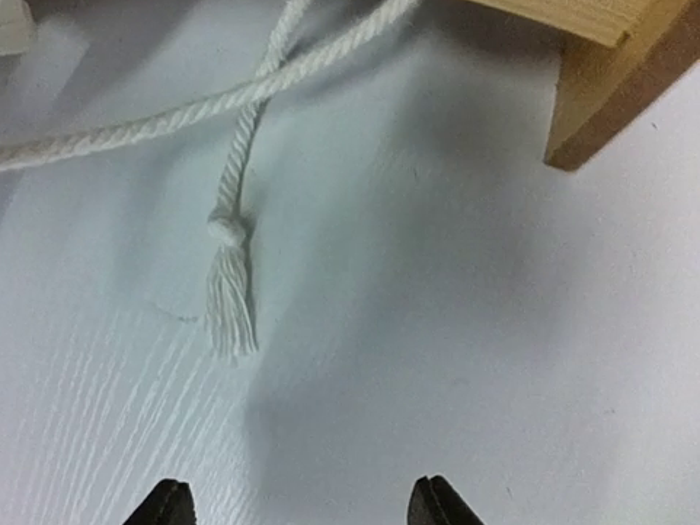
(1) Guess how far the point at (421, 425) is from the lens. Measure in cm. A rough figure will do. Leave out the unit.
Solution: 13
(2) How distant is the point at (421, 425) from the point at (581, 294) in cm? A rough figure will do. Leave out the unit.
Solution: 6
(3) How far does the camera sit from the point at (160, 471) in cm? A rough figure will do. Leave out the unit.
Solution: 13
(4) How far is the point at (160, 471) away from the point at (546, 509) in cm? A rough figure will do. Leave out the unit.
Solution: 11
